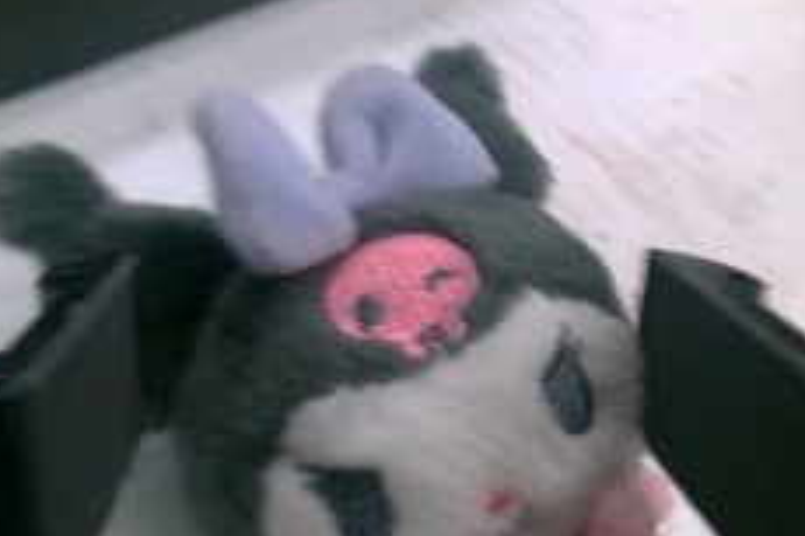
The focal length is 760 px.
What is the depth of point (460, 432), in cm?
8.2
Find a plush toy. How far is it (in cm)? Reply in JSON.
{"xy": [390, 359], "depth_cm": 8.5}
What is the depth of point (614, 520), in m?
0.084
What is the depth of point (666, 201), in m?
0.203
